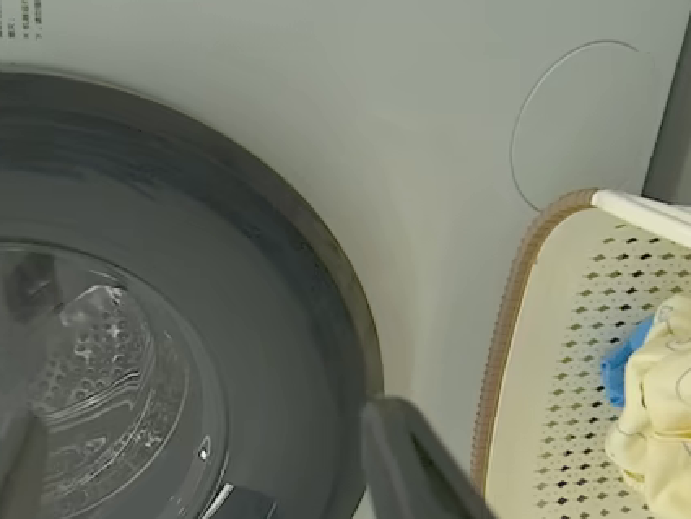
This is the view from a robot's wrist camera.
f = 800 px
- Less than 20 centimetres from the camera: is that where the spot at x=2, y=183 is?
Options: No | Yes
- No
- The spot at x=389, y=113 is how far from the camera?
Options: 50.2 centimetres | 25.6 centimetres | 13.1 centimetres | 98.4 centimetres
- 50.2 centimetres
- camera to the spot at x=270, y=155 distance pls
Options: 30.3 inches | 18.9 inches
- 18.9 inches
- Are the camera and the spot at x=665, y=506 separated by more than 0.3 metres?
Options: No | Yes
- Yes
